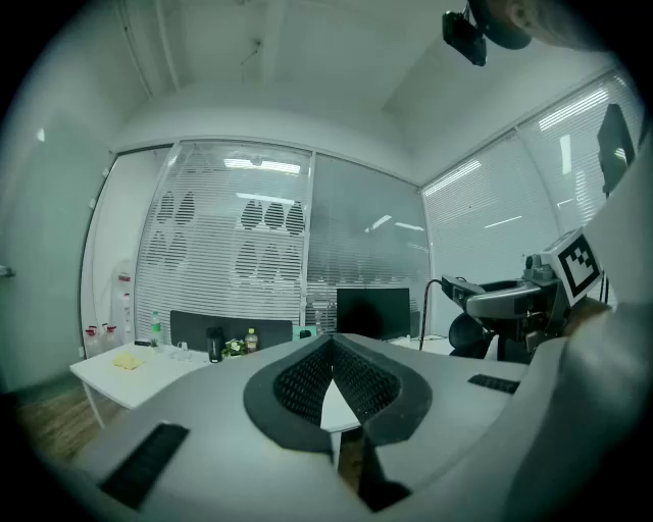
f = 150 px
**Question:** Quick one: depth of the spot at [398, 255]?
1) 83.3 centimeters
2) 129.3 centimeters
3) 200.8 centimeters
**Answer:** 2

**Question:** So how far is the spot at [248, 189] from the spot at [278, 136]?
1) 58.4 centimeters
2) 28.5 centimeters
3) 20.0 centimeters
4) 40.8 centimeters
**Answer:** 1

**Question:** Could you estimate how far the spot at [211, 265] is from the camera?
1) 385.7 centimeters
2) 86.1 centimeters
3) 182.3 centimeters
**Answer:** 2

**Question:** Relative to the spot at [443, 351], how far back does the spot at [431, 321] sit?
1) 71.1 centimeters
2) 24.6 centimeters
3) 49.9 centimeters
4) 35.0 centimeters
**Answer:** 3

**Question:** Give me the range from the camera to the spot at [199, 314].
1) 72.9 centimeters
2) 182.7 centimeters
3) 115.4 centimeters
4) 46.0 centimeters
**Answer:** 1

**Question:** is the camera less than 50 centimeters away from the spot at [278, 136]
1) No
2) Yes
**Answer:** 1

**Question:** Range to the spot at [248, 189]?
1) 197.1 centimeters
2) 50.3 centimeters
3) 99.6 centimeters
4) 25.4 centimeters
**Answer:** 3

